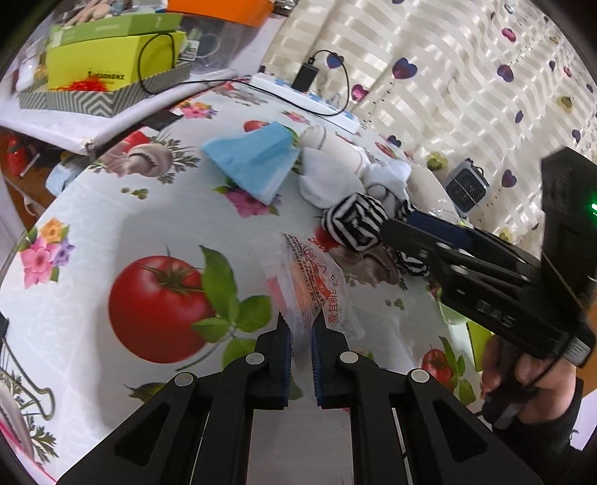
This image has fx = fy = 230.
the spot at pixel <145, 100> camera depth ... 9 in
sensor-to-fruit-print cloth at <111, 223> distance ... 5 in
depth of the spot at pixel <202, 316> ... 5 in
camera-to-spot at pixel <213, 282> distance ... 5 in
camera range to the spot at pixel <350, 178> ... 8 in
